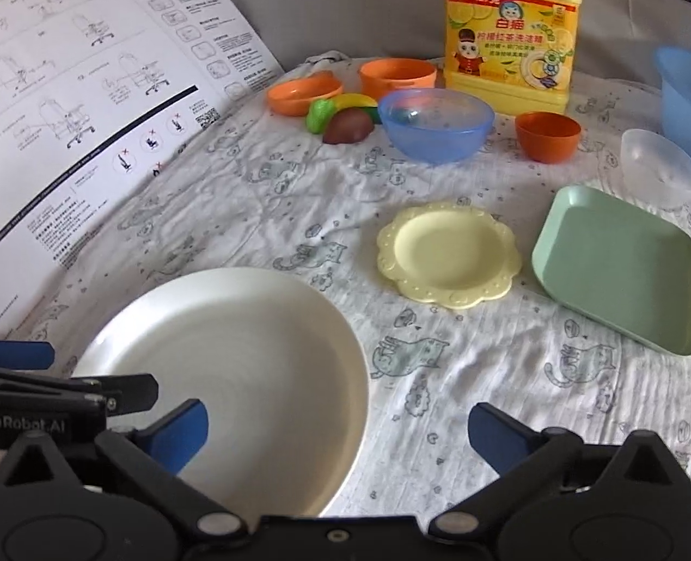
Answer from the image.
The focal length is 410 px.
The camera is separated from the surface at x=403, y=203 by 31.4 centimeters.
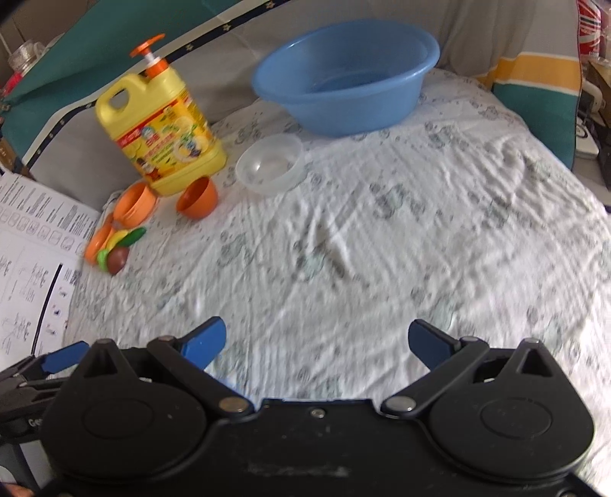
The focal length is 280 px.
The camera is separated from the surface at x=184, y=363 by 7.2 centimeters.
